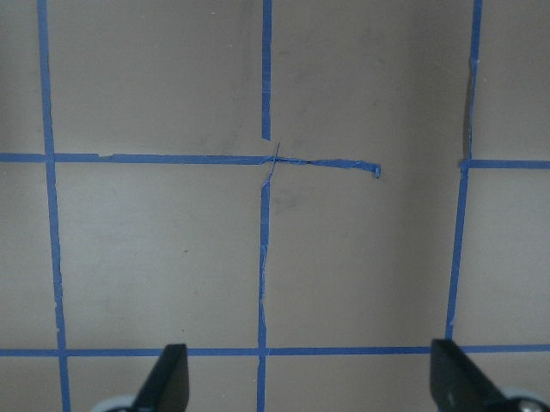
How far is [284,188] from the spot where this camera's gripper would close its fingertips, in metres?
0.322

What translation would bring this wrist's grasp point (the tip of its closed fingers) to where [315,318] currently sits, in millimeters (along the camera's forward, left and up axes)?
(340, -37, -83)

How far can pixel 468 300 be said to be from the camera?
0.506 meters

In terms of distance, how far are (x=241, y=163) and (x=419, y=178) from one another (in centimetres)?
21.4

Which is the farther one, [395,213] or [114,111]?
[395,213]

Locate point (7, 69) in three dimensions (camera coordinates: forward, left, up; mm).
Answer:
(433, 294, 149)

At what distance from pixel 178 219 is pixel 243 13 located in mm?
243

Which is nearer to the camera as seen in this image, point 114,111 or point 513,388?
point 114,111

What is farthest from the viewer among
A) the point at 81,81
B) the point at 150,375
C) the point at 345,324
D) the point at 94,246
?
the point at 345,324

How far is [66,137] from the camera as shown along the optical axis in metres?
0.449

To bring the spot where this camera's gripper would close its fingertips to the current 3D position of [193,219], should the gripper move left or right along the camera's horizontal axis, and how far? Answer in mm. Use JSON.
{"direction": "left", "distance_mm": 110}

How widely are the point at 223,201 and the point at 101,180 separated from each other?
0.140 m

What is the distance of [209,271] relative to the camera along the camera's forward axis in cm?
48.4

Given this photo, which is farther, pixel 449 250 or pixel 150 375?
pixel 449 250

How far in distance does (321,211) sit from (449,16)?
26.3 cm

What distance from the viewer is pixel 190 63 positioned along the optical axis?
0.443 meters

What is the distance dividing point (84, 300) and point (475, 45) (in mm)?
548

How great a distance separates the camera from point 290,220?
0.478 m

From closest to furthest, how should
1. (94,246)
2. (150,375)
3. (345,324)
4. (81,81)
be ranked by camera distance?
(150,375), (81,81), (94,246), (345,324)

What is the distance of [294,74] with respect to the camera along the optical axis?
1.480ft

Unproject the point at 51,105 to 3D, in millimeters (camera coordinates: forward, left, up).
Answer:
(442, 249, 112)

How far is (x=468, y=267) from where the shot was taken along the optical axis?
1.638 feet

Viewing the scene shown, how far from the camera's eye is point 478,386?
112mm

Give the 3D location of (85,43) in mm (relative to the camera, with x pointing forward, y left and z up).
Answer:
(433, 208, 177)

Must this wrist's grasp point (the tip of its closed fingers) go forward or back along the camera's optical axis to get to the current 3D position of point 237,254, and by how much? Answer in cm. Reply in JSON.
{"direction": "forward", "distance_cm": 32.2}

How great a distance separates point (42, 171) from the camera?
1.489 ft

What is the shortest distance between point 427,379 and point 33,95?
0.587 meters
